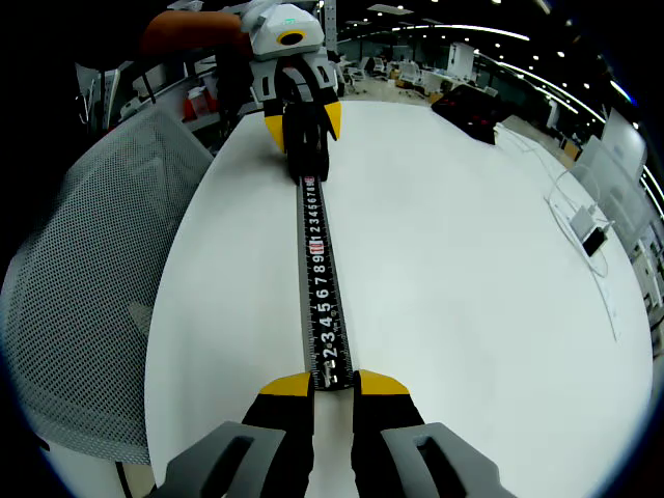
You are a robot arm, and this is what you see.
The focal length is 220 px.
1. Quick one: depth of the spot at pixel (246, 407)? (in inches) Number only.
4.4
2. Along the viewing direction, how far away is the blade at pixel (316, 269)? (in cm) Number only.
16.3
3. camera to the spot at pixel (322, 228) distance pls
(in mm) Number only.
188
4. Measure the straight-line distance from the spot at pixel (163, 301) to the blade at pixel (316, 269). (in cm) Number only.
14.4
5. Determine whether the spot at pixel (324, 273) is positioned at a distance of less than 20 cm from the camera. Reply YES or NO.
YES
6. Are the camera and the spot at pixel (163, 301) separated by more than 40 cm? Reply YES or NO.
NO
